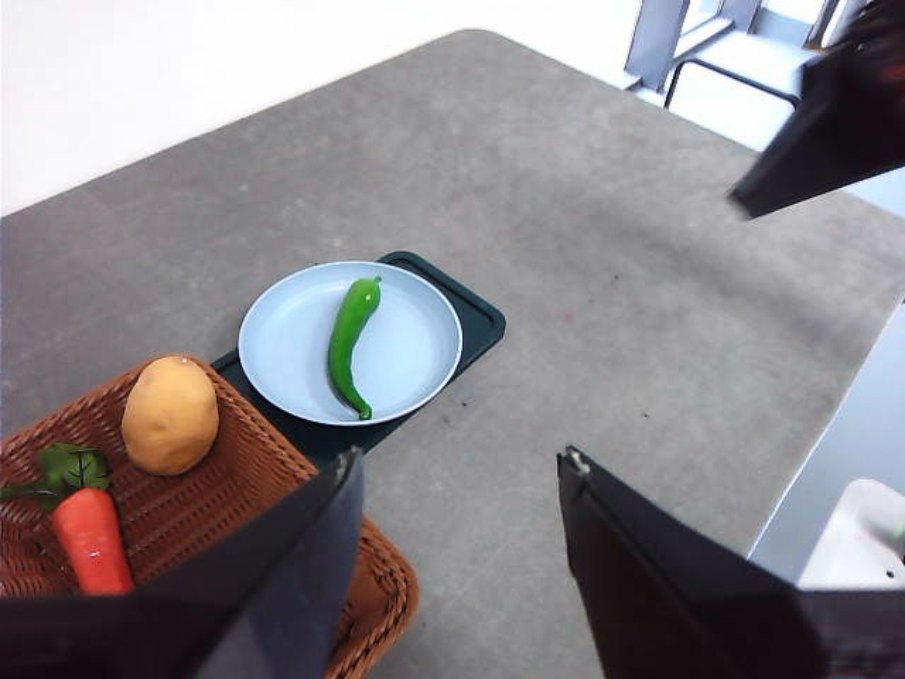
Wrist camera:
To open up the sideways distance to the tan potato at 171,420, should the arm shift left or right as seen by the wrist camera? Right
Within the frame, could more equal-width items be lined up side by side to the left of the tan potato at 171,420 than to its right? No
